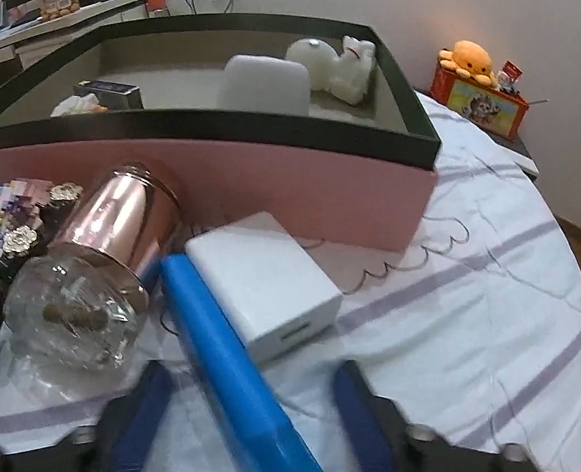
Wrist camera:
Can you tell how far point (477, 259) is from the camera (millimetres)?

Approximately 160 mm.

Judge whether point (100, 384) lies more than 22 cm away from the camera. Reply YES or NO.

NO.

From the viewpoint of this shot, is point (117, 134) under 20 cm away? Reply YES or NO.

YES.

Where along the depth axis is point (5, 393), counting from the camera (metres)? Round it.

Approximately 0.09 m.

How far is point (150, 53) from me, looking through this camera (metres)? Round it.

Approximately 0.31 m.

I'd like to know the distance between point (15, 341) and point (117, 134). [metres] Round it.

Approximately 0.10 m.

